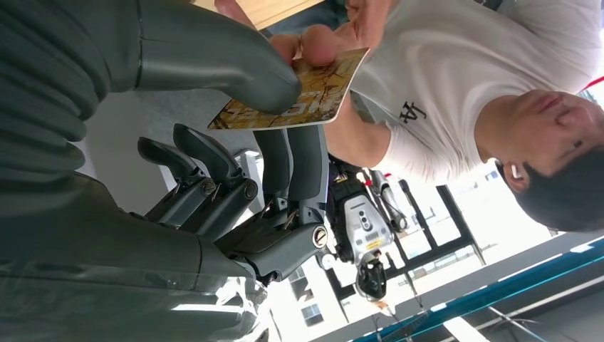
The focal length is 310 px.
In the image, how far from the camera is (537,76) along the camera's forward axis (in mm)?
517

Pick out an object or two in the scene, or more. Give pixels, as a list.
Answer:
- card (303, 98)
